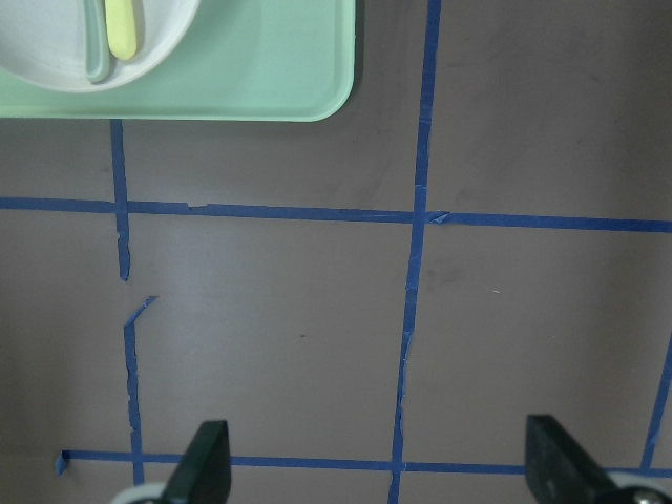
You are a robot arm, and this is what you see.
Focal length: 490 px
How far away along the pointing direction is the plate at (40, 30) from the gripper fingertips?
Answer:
Depth-wise, along the approach, the plate at (40, 30) lies in front of the fingers by 224 millimetres.
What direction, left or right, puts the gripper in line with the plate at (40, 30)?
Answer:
To center on the plate at (40, 30), the arm must translate left.
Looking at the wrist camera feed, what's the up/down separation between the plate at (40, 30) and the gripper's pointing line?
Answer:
The gripper's vertical error to the plate at (40, 30), expressed in its own frame, is 203 millimetres up.
